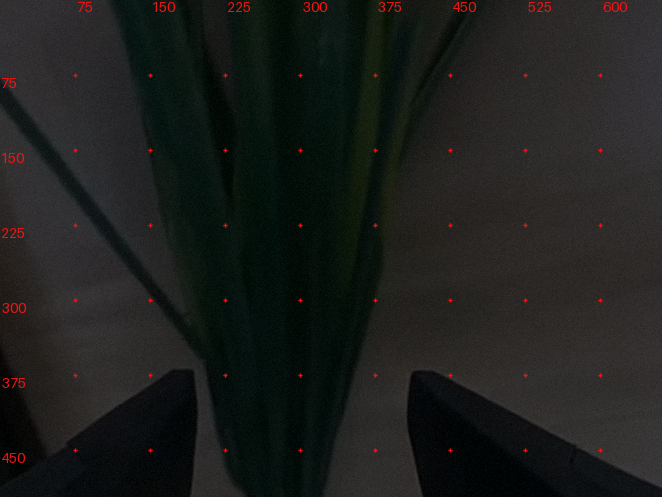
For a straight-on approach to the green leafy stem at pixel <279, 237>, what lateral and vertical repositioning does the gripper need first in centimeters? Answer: 0.6 to the left / 3.0 up
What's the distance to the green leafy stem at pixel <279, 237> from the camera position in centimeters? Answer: 10.3
